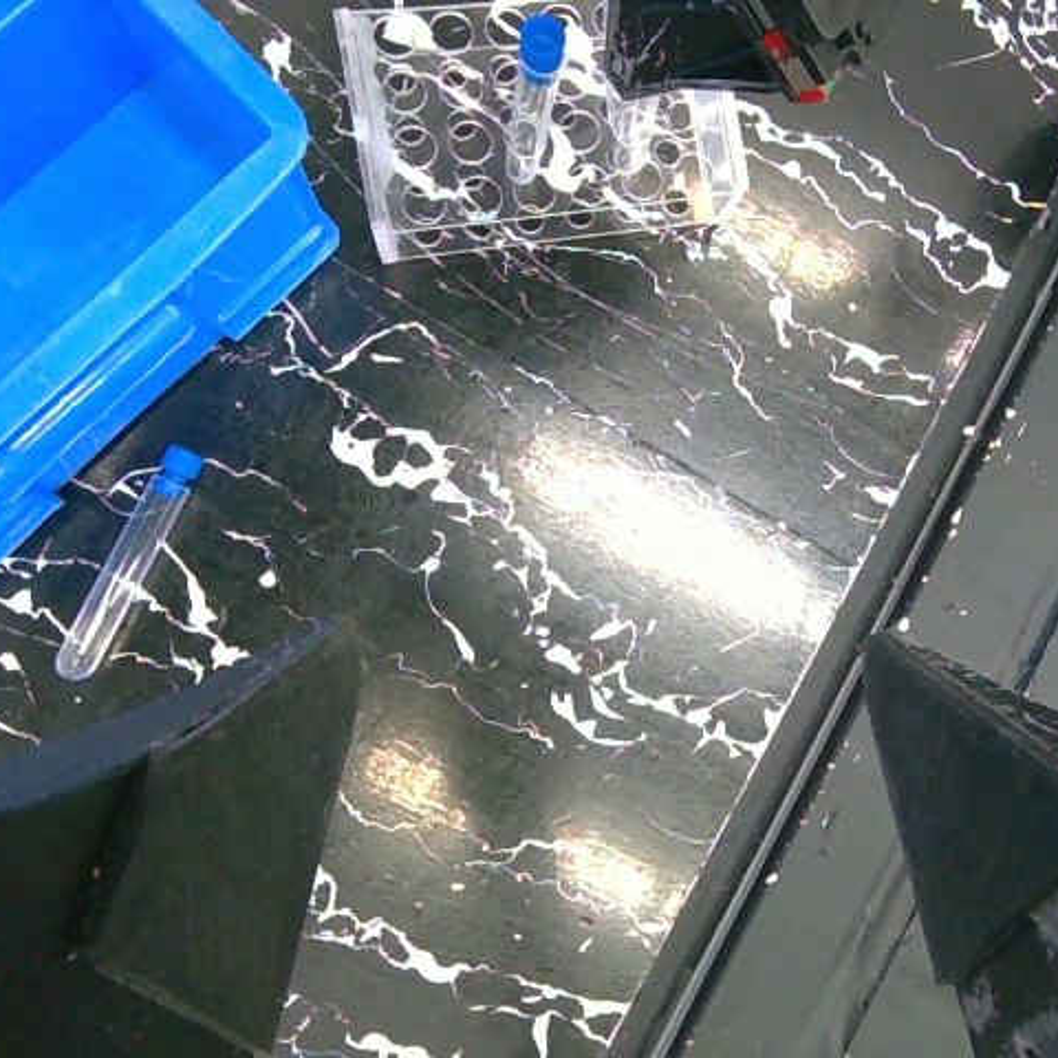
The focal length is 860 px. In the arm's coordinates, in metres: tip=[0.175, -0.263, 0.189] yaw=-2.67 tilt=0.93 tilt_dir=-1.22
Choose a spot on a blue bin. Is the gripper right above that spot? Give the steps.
Blue bin: at (122, 214)
Spot straight below the gripper: (541, 611)
Error right in the image ≈ -0.150 m
Error up in the image ≈ 0.138 m
Image right, in the arm's axes = (cos(yaw), sin(yaw)) = (cos(-2.67), sin(-2.67)) = (-0.891, -0.454)
Image up, in the arm's axes = (-sin(yaw), cos(yaw)) = (0.454, -0.891)
Move = error right × image right + error up × image up = -0.150 × (-0.891, -0.454) + 0.138 × (0.454, -0.891) = (0.196, -0.055) m
New position = tip + move = (0.175, -0.263) + (0.196, -0.055) = (0.371, -0.318) m
Distance to move = √(0.196² + (-0.055)²) = 0.204 m
Lined up (within 0.02 m)? 0.204 ≥ 0.02, so no
